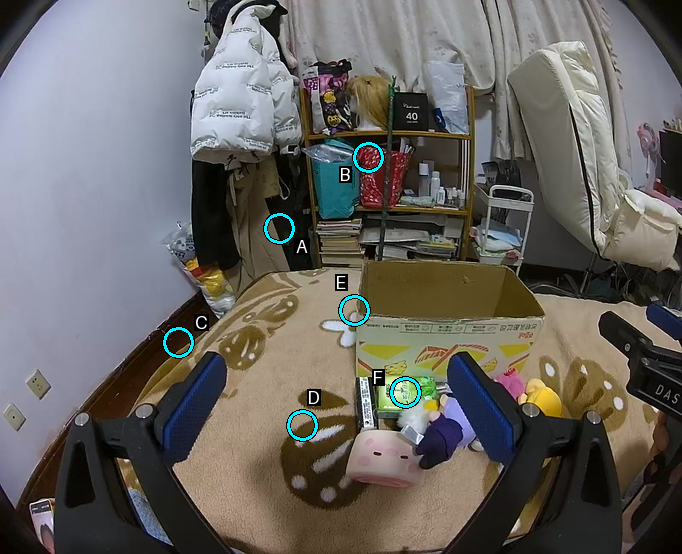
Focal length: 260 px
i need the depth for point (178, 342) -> 109.0 cm
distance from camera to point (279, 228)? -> 118.9 cm
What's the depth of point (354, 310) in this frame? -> 47.8 cm
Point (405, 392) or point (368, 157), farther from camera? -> point (368, 157)
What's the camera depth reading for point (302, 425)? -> 28.1 cm
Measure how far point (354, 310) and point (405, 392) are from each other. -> 21.3 cm
